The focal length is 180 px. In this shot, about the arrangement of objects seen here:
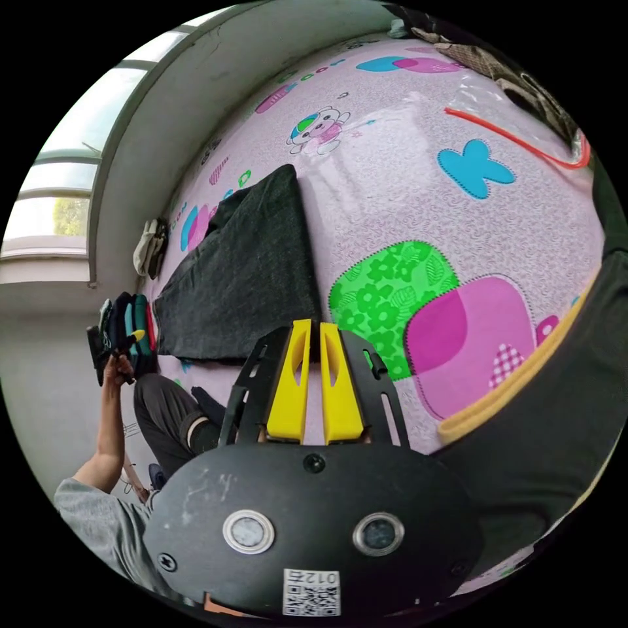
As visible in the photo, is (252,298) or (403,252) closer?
(403,252)

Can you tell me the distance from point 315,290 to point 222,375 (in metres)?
0.276

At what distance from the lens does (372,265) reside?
17.8 cm

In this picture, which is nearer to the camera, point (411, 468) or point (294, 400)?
point (411, 468)

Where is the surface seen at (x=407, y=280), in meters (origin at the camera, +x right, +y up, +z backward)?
(0.090, 0.038, -0.161)

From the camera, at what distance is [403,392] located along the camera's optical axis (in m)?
0.164

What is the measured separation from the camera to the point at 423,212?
0.479 feet

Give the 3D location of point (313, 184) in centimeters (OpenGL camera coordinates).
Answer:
(0.0, 18.8, -21.3)

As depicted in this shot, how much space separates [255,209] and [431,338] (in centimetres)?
27.8

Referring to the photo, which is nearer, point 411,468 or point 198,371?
point 411,468

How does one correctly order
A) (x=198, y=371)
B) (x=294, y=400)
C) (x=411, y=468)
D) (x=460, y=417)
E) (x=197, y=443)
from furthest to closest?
(x=198, y=371), (x=197, y=443), (x=460, y=417), (x=294, y=400), (x=411, y=468)

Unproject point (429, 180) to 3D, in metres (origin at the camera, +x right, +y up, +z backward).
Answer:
(0.123, 0.148, -0.136)

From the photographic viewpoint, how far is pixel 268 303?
0.229 m

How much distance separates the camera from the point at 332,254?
20.2cm

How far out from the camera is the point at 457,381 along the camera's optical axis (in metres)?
0.135

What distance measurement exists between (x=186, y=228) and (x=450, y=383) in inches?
28.65

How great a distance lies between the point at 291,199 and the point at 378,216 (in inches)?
4.54

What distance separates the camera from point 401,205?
0.157 metres

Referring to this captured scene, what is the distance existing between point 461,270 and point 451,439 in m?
0.157

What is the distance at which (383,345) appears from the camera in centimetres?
17.4

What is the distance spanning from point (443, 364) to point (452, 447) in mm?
92

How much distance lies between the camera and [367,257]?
18.1 cm

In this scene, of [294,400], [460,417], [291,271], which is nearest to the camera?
[294,400]
